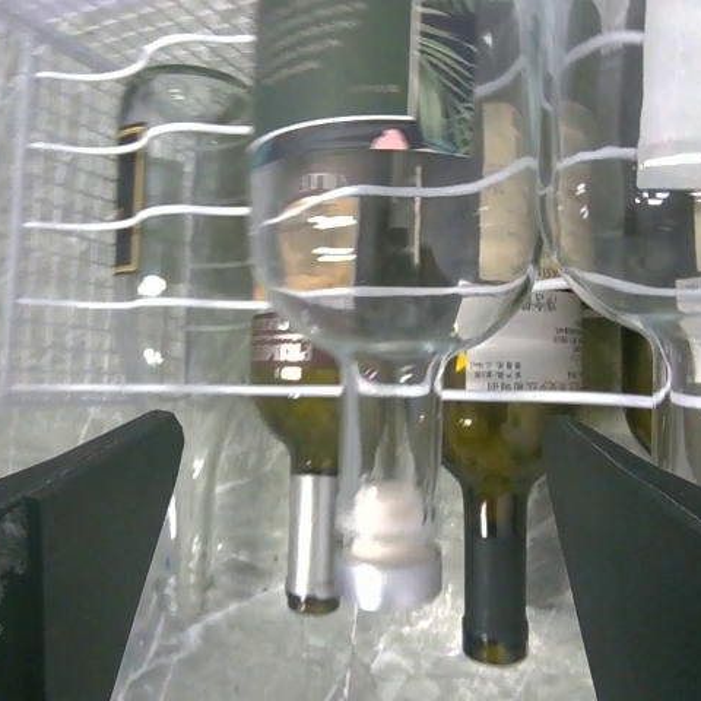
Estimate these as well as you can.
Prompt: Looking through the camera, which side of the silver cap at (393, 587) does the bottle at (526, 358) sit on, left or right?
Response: right

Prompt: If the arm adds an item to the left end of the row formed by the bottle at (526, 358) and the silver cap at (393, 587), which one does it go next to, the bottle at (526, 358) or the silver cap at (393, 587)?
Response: the silver cap

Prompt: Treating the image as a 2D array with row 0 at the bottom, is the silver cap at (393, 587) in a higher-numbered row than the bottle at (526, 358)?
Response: no

